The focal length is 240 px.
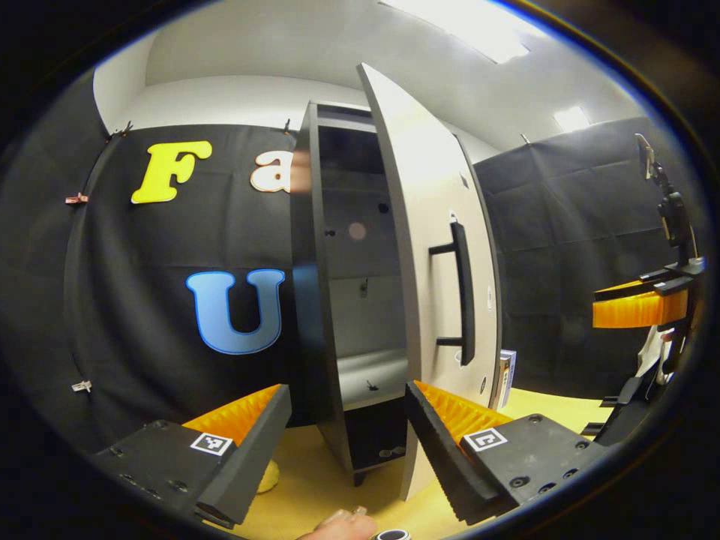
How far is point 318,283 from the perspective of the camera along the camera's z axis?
11.87 inches

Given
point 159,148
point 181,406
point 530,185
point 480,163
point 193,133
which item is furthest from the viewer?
point 480,163

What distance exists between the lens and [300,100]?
876mm

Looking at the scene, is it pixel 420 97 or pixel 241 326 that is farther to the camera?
pixel 420 97

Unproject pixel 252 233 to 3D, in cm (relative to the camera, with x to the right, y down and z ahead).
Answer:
(-33.2, -13.0, 68.3)

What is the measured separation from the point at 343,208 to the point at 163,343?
698 mm

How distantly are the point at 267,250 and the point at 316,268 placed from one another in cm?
46.0

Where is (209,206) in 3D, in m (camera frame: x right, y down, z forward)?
(-0.469, -0.231, 0.625)

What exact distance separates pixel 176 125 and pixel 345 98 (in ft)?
2.97

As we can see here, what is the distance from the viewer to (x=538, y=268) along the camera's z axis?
101.8 centimetres

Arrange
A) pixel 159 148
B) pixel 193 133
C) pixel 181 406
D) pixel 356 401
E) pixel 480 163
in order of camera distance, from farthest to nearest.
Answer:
pixel 480 163 > pixel 193 133 > pixel 159 148 > pixel 181 406 > pixel 356 401

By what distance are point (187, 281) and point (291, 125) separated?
2.671 ft

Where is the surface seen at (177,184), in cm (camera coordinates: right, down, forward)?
(-58.9, -32.3, 57.0)

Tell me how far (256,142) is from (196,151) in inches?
9.28

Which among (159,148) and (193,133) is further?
(193,133)

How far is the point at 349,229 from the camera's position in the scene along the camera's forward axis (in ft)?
2.11

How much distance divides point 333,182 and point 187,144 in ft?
1.96

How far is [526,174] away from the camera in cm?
98.6

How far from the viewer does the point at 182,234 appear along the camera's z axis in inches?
22.48

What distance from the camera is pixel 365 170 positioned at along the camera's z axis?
0.67 meters

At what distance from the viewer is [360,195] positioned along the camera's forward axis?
677 millimetres

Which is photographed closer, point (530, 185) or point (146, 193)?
point (146, 193)

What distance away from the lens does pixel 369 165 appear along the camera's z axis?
0.62m
